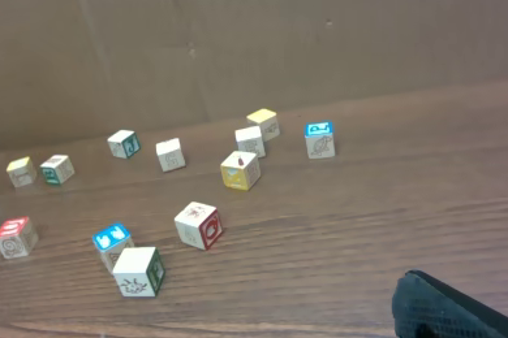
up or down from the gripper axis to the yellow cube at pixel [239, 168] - down
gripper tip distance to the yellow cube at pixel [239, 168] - 357 millimeters
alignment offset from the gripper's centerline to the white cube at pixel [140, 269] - left: 44 millimeters, then down: 170 millimeters
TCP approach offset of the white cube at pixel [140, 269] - 195 millimeters
